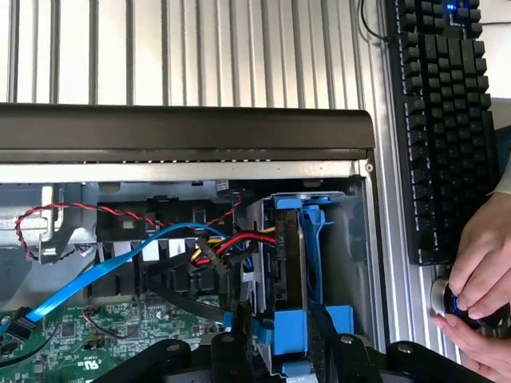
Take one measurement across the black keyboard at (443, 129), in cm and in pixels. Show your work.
Physical size ≈ 12.2 cm
Endpoints: (398, 134), (493, 124)
Apparent size = √((493 − 398)² + (134 − 124)²) = 96 px
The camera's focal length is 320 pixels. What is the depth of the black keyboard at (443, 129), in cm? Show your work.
Depth = focal length × physical size ÷ apparent size = 320 × 12.2 ÷ 96 = 40.7 cm
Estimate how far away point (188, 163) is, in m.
0.18
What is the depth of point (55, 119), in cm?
17.6
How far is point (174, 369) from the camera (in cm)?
8.9
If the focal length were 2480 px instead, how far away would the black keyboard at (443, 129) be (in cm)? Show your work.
Depth = focal length × physical size ÷ apparent size = 2480 × 12.2 ÷ 96 = 315.2 cm
